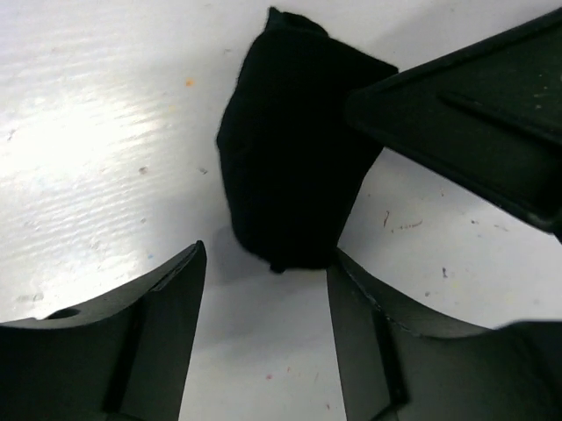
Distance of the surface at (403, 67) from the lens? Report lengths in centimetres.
approx. 17 centimeters
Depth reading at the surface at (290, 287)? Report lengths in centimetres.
approx. 18 centimeters
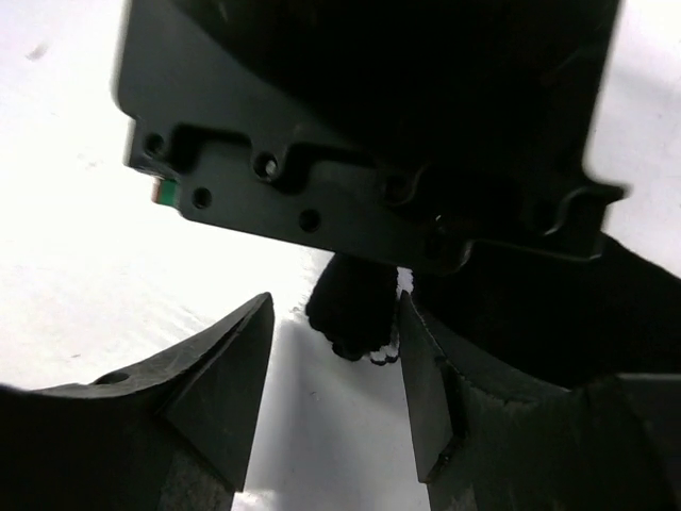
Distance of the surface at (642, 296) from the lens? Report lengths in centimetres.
approx. 16 centimeters
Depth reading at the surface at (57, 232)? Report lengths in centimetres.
approx. 19 centimeters
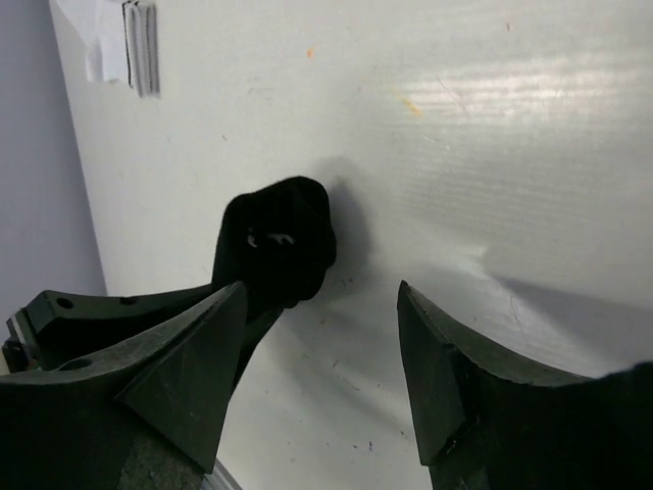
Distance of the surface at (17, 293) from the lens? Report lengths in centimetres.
approx. 66 centimeters
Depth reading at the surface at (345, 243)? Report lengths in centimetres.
approx. 22 centimeters
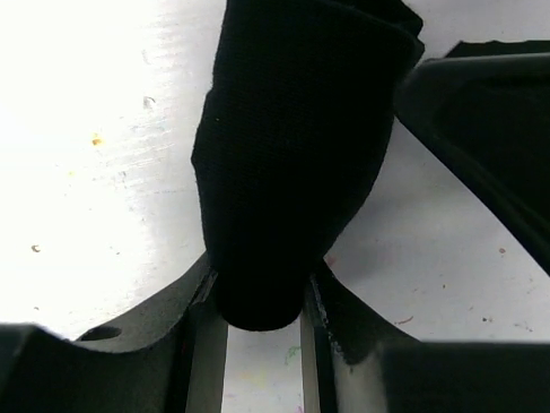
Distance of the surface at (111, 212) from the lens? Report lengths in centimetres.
approx. 15 centimeters
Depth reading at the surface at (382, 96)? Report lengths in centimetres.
approx. 10 centimeters
